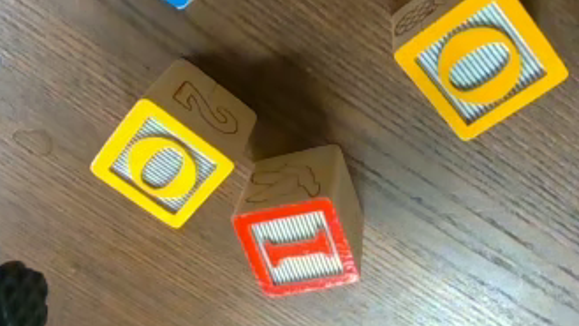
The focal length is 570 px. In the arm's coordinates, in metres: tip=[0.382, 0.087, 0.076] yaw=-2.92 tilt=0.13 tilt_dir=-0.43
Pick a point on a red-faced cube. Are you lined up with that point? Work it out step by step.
Red-faced cube: pixel (300, 219)
Where the gripper would land: (352, 99)
Offset right in the picture ≈ -0.013 m
Offset up in the picture ≈ -0.024 m
Picture right, in the arm's axes = (cos(yaw), sin(yaw)) = (cos(-2.92), sin(-2.92)) = (-0.976, -0.220)
Picture up, in the arm's axes = (-sin(yaw), cos(yaw)) = (0.220, -0.976)
Move = offset right × picture right + offset up × picture up = -0.013 × (-0.976, -0.220) + (-0.024) × (0.220, -0.976) = (0.007, 0.026) m
New position = tip + move = (0.382, 0.087) + (0.007, 0.026) = (0.389, 0.113) m
Distance to move = √(0.007² + 0.026²) = 0.027 m
Lined up (within 0.02 m)? 0.027 ≥ 0.02, so no
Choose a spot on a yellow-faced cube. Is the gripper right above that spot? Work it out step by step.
Yellow-faced cube: pixel (476, 55)
Where the gripper would land: (352, 99)
Offset right in the picture ≈ 0.029 m
Offset up in the picture ≈ 0.025 m
Picture right, in the arm's axes = (cos(yaw), sin(yaw)) = (cos(-2.92), sin(-2.92)) = (-0.976, -0.220)
Picture up, in the arm's axes = (-sin(yaw), cos(yaw)) = (0.220, -0.976)
Move = offset right × picture right + offset up × picture up = 0.029 × (-0.976, -0.220) + 0.025 × (0.220, -0.976) = (-0.023, -0.031) m
New position = tip + move = (0.382, 0.087) + (-0.023, -0.031) = (0.359, 0.056) m
Distance to move = √((-0.023)² + (-0.031)²) = 0.039 m
Lined up (within 0.02 m)? 0.039 ≥ 0.02, so no
